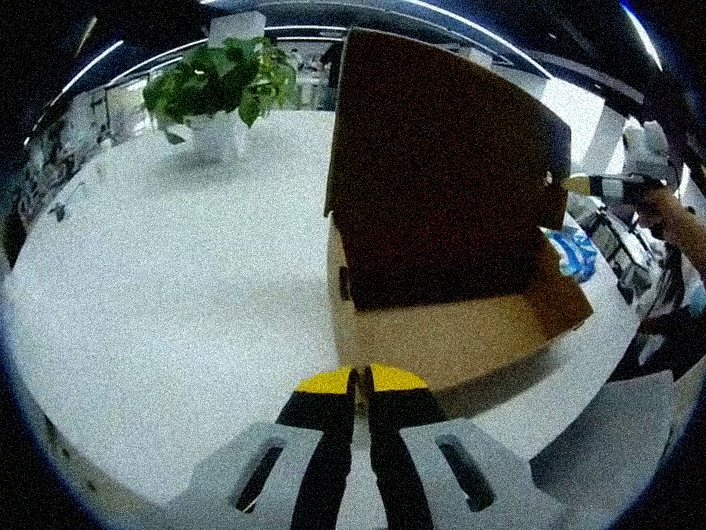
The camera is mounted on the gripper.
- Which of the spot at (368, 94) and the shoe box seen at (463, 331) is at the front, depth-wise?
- the spot at (368, 94)
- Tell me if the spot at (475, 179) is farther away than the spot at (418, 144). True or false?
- true
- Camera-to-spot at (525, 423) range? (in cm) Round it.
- 16cm
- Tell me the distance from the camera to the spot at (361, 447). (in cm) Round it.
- 15cm
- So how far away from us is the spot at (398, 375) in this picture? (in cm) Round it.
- 10cm
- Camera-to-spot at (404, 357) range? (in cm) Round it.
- 19cm
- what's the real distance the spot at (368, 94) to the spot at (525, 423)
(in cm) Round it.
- 35cm
